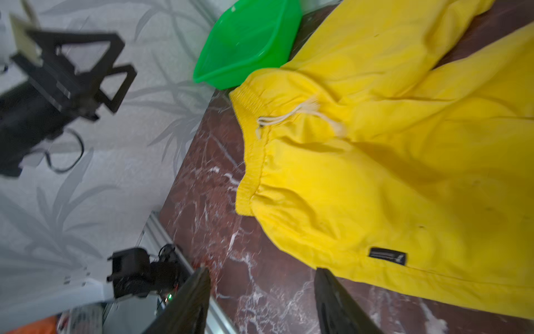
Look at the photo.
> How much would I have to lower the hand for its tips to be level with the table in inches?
8.8 inches
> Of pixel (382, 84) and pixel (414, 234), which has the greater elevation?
pixel (382, 84)
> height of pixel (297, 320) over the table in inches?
0.0 inches
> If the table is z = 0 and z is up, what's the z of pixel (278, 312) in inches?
0.0 inches
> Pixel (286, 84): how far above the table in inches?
2.3 inches
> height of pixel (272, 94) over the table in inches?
1.8 inches
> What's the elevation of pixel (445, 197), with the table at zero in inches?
0.8 inches
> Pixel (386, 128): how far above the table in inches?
1.2 inches
